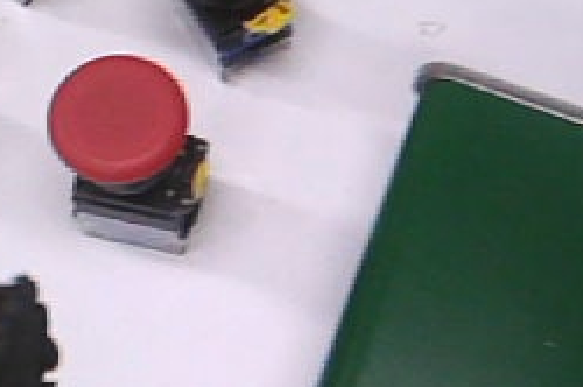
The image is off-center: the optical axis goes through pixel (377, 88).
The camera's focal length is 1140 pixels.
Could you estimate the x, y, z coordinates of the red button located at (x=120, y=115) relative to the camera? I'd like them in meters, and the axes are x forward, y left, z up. (0.309, 0.070, -0.007)
